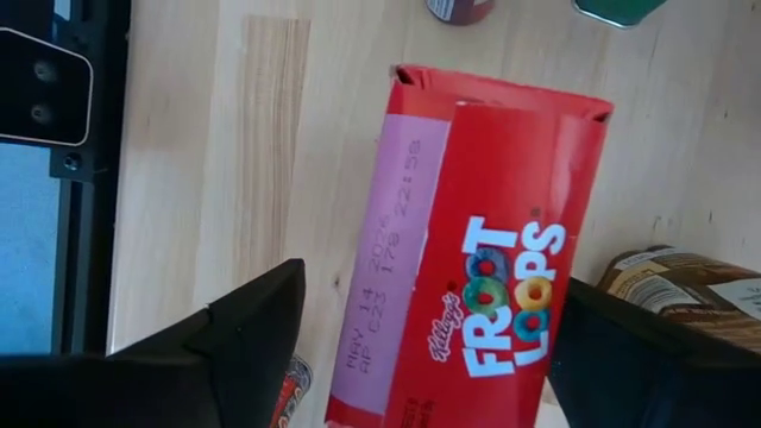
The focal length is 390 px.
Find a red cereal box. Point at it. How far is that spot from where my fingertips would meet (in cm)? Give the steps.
Where the fingertips would meet: pixel (416, 277), depth ≈ 10.9 cm
Red cereal box: pixel (490, 148), depth ≈ 6.3 cm
Forward = object depth − fingertip depth = 6.3 − 10.9 = -4.6 cm
Right of the fingertips ≈ 0.8 cm
Down from the fingertips ≈ -2.9 cm
Distance = √(forward² + right² + down²) = √((-4.6)² + 0.8² + (-2.9)²) = 5.5 cm
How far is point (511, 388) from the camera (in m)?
0.067
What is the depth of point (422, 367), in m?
0.068
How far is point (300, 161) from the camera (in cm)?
19.5
